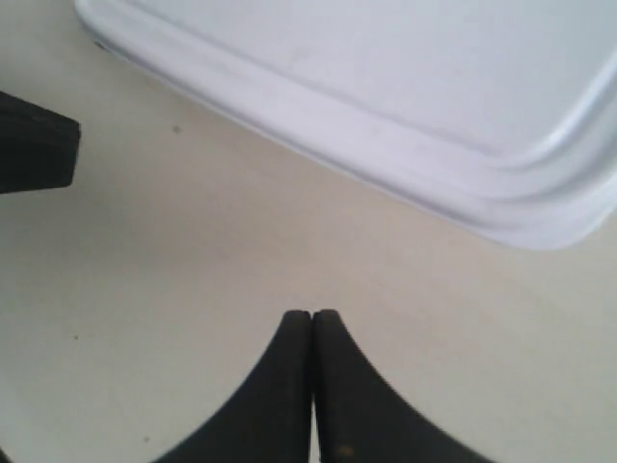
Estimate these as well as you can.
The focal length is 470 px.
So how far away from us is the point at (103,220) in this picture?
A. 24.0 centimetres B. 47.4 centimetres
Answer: A. 24.0 centimetres
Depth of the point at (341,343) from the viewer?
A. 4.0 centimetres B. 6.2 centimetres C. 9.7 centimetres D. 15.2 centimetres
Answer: C. 9.7 centimetres
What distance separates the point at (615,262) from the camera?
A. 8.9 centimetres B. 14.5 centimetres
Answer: B. 14.5 centimetres
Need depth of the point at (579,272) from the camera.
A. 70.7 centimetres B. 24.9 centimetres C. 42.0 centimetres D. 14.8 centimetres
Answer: D. 14.8 centimetres
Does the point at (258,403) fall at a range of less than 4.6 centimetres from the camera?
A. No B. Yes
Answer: A. No
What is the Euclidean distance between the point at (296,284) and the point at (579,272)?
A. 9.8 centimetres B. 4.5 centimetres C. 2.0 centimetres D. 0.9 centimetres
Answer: A. 9.8 centimetres
